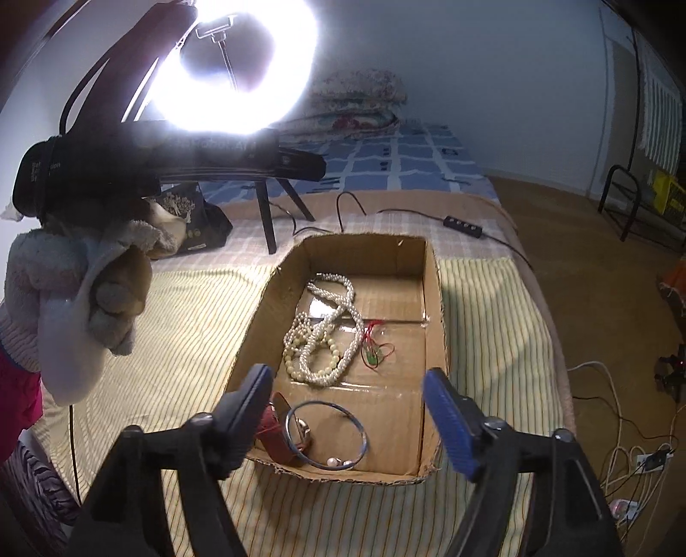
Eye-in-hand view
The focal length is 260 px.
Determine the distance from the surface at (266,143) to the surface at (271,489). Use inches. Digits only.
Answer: 10.2
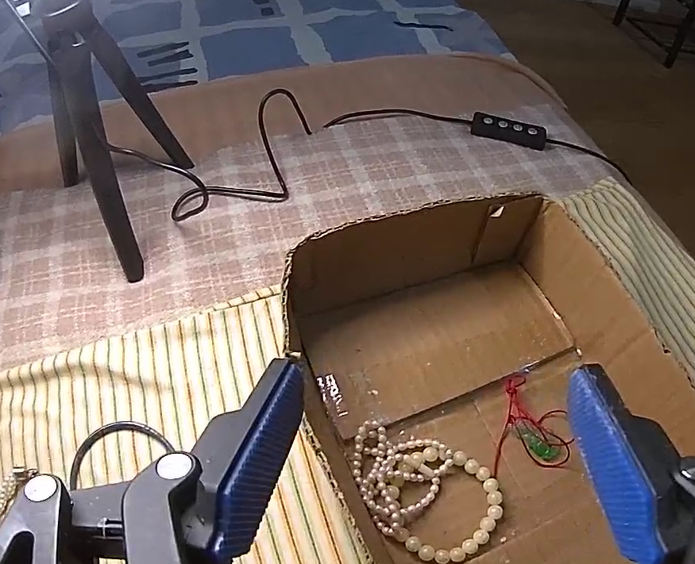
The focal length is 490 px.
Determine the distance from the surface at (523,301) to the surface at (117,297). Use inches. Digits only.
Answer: 10.4
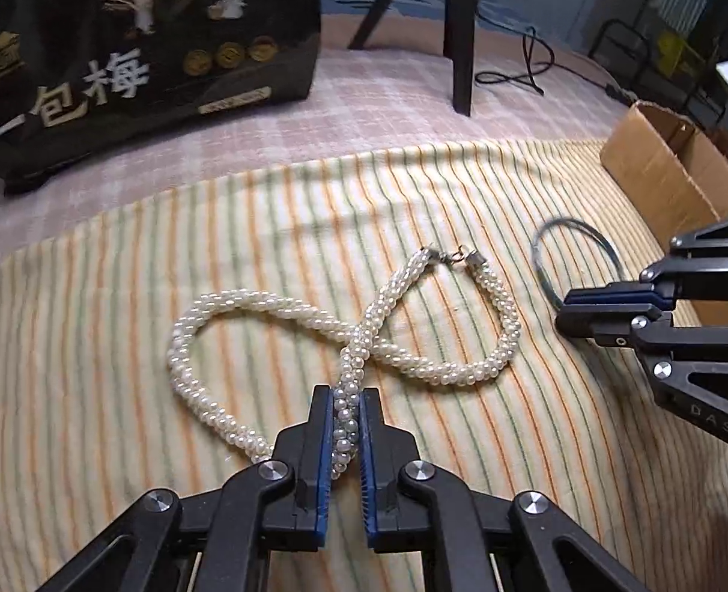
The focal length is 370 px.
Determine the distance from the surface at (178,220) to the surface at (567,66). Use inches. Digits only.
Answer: 20.8
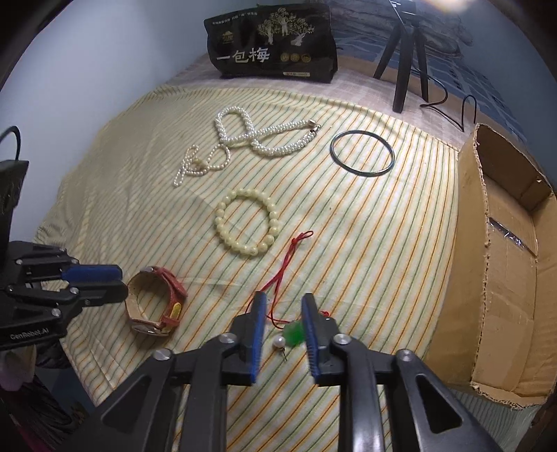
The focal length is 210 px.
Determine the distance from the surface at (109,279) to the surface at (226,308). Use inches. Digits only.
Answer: 4.2
